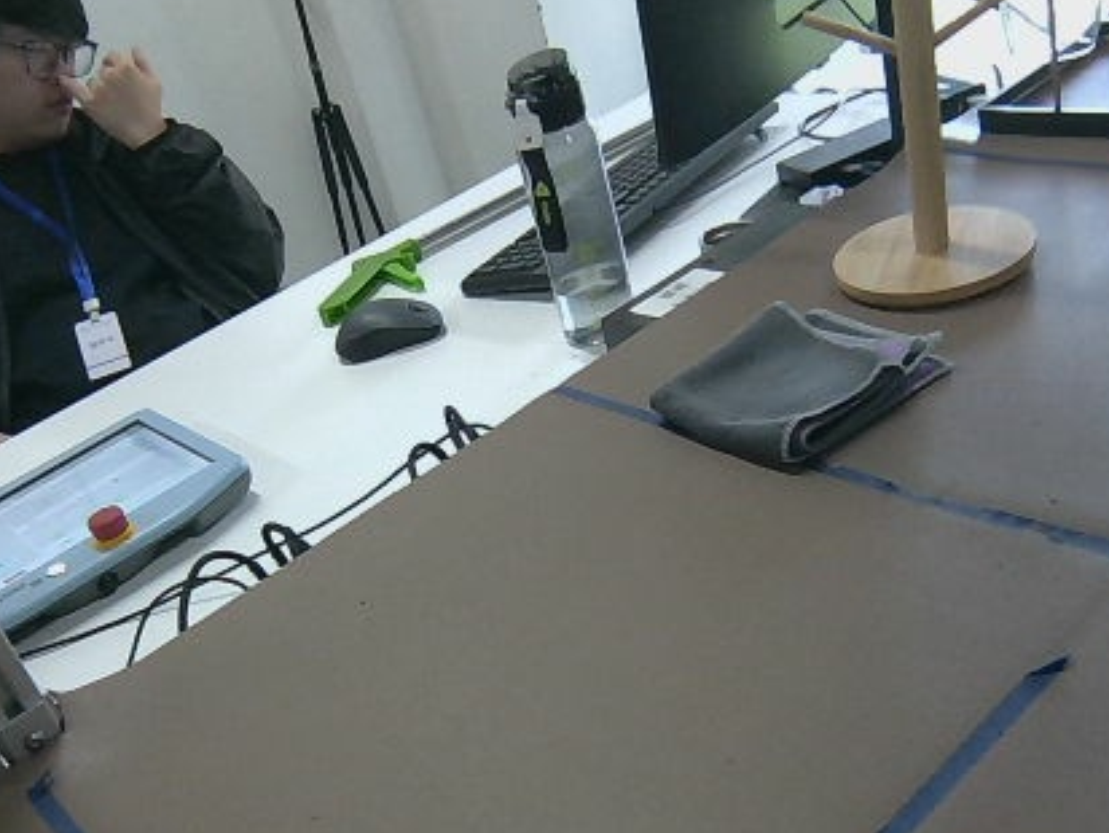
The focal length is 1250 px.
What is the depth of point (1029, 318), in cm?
74.4
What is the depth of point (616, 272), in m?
1.08
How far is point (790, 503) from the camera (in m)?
0.65
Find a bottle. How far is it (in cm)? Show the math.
Location: (562, 165)
Endpoints: (533, 209), (609, 191)
Size in pixels = √((609 − 533)² + (209 − 191)²) = 78 px
Physical size ≈ 6.5 cm
Depth = focal length × physical size ÷ size in pixels = 1250 × 6.5 ÷ 78 = 104.2 cm
